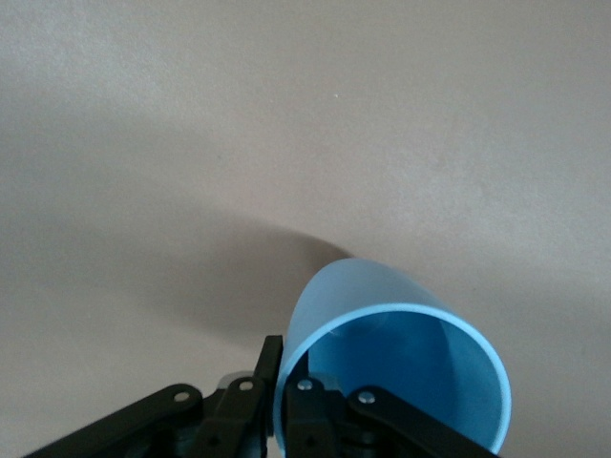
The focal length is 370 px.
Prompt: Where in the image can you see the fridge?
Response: I don't see any fridge in this image.

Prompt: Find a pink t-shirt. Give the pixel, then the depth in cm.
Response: I don't see a pink t-shirt.

Prompt: i need the depth for the blue cup seen at (400, 349)
In cm, please.
Response: I'd say 19.6 cm.

